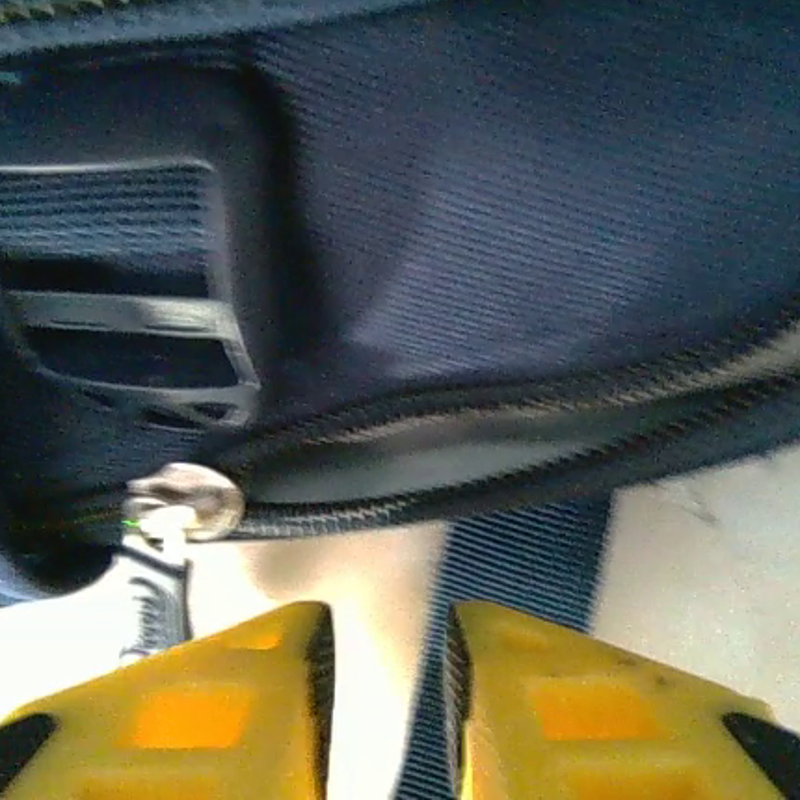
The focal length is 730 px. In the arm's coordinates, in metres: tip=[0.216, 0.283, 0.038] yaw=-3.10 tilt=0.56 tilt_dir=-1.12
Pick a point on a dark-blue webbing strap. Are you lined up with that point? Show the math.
Dark-blue webbing strap: at (518, 559)
Going straight down, the gripper lands at: (434, 583)
Gap right in the picture ≈ 0.014 m
Gap up in the picture ≈ 0.007 m
Picture right, in the arm's axes = (cos(yaw), sin(yaw)) = (cos(-3.10), sin(-3.10)) = (-0.999, -0.042)
Picture up, in the arm's axes = (-sin(yaw), cos(yaw)) = (0.042, -0.999)
Move = gap right × picture right + gap up × picture up = 0.014 × (-0.999, -0.042) + 0.007 × (0.042, -0.999) = (-0.014, -0.008) m
Goal = tip + move = (0.216, 0.283) + (-0.014, -0.008) = (0.202, 0.275) m
Length of the move = √((-0.014)² + (-0.008)²) = 0.016 m
Lined up (within 0.02 m)? 0.016 < 0.02, so yes
